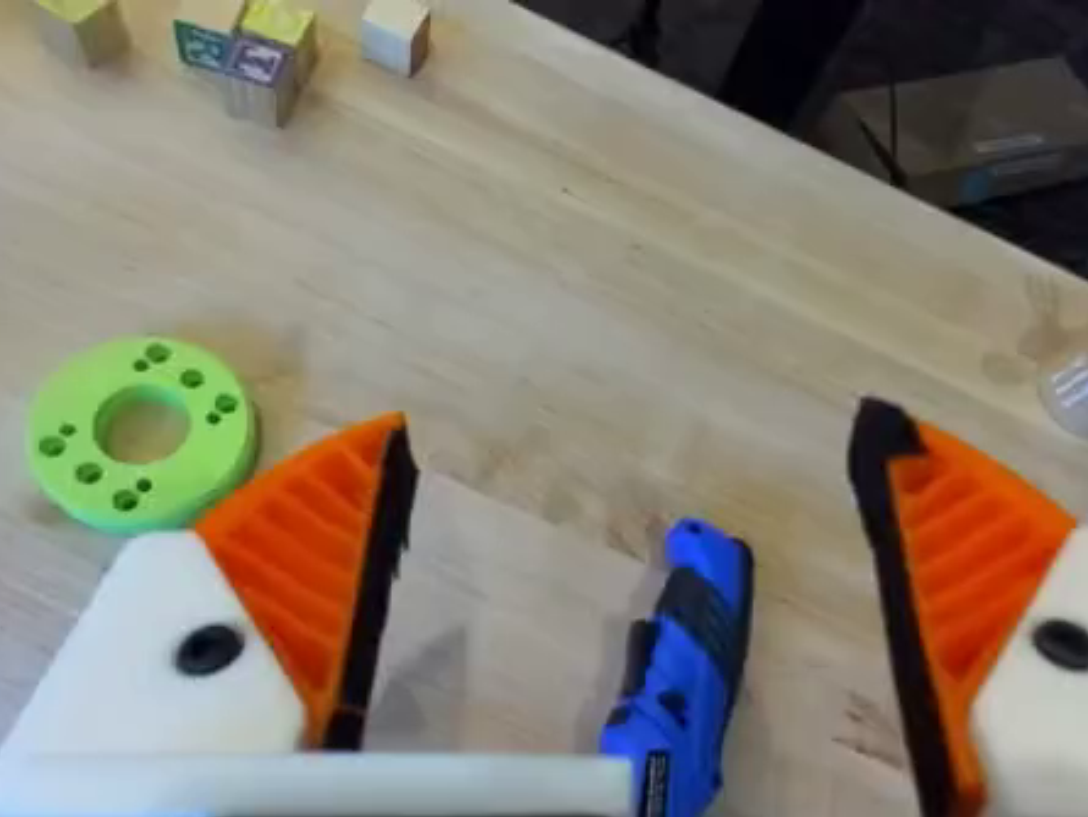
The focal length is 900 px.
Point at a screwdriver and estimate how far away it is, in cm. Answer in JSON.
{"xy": [673, 673], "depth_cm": 38.1}
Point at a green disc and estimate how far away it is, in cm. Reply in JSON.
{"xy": [143, 434], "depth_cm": 39.5}
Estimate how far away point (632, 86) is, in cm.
57.6
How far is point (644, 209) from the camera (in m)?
0.534
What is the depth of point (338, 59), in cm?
52.0
